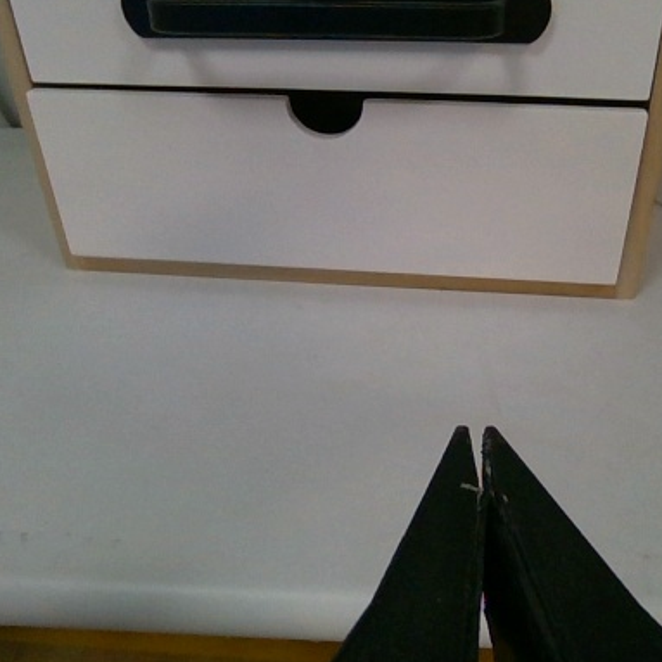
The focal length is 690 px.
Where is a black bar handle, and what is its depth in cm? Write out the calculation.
Position in the image: (272, 7)
Edges: (123, 9), (550, 9)
Span in pixels = 550 - 123 = 427 px
Real span ≈ 20.4 cm
Distance = focal length × real span / span in pixels = 690 × 20.4 / 427 = 33.0 cm
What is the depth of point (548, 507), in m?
0.081
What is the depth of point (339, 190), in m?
0.376
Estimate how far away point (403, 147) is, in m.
0.359
